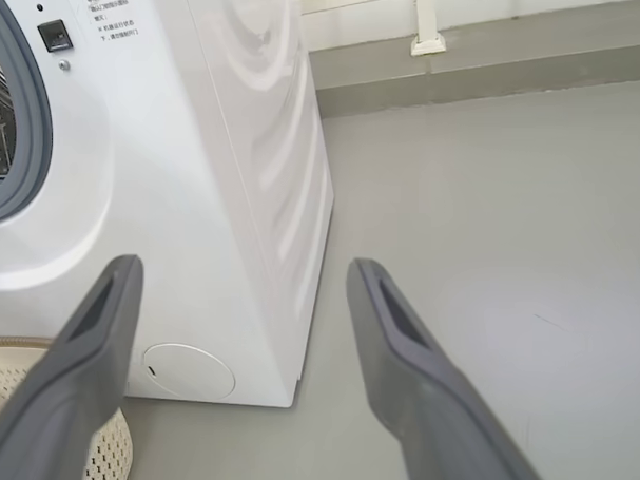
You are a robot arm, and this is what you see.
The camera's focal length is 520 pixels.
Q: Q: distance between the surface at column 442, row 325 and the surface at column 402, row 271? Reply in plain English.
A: Measured point to point, the surface at column 442, row 325 and the surface at column 402, row 271 are 4.1 in apart.
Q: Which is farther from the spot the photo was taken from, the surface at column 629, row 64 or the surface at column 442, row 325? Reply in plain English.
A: Between the surface at column 629, row 64 and the surface at column 442, row 325, the greater distance from the camera belongs to the surface at column 629, row 64.
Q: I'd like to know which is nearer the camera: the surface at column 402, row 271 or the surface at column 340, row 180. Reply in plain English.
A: Between the surface at column 402, row 271 and the surface at column 340, row 180, the lens is nearest to the surface at column 402, row 271.
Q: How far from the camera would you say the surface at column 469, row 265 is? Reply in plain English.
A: Along the camera's viewing axis, the surface at column 469, row 265 is 28.4 in out.
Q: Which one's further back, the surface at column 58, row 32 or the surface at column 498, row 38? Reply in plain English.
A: Of the surface at column 58, row 32 and the surface at column 498, row 38, the camera is farther from the surface at column 498, row 38.
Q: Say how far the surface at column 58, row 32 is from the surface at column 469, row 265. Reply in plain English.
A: Taking depth into account, the surface at column 58, row 32 and the surface at column 469, row 265 are 22.2 in apart.
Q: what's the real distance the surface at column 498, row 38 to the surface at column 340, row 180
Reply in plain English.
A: From the surface at column 498, row 38 to the surface at column 340, row 180 it is 18.7 in.
